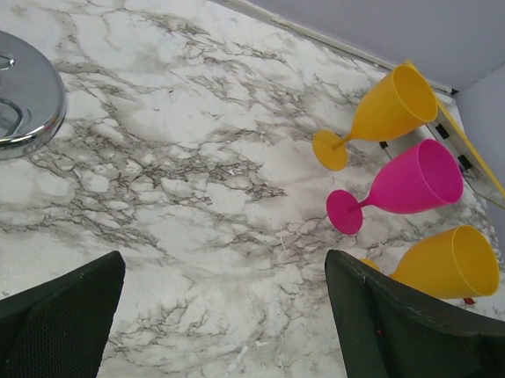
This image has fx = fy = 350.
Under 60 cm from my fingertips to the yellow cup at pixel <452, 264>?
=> Yes
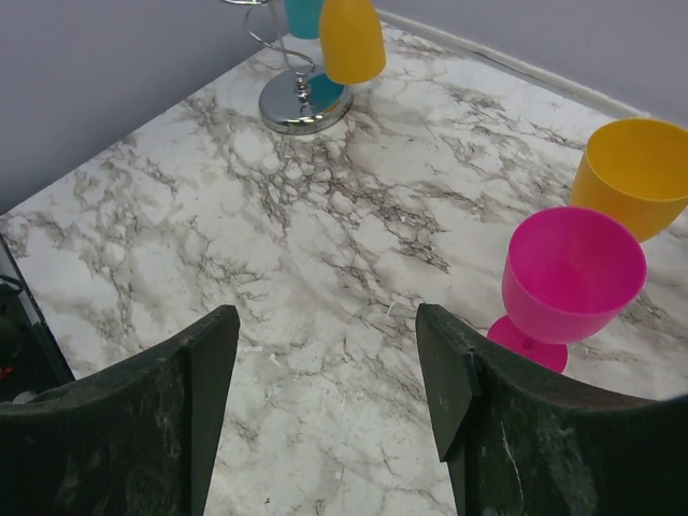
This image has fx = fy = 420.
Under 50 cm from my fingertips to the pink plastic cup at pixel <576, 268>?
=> Yes
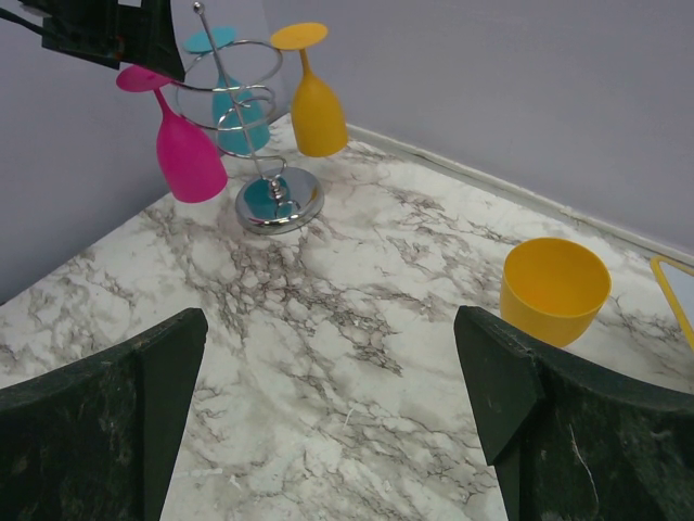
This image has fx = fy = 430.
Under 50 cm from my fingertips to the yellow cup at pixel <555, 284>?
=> Yes
